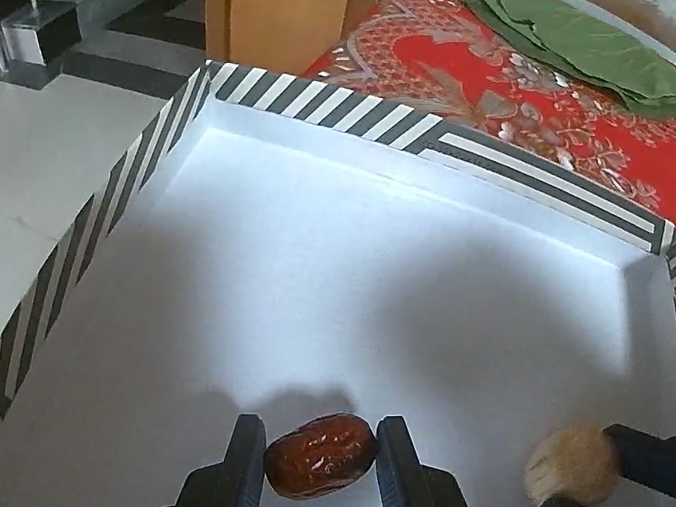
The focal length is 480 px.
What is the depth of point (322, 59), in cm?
25.3
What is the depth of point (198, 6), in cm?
171.5
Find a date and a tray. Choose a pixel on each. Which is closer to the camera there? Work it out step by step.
Date: at (321, 466), depth ≈ 11.0 cm
Tray: at (558, 184), depth ≈ 17.3 cm
Depths: 11.0 < 17.3
Closer to the camera: date
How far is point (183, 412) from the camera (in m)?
0.139
